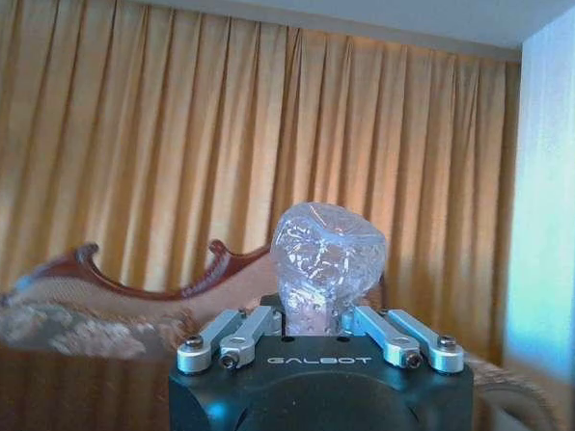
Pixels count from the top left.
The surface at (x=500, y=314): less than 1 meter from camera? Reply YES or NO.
NO.

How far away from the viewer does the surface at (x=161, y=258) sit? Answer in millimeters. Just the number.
2208

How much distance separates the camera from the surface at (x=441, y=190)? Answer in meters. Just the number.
2.435

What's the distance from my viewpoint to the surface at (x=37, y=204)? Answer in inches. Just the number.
85.3

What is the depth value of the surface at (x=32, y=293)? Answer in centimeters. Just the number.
156.9

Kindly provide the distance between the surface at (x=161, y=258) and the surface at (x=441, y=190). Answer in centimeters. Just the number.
179.7

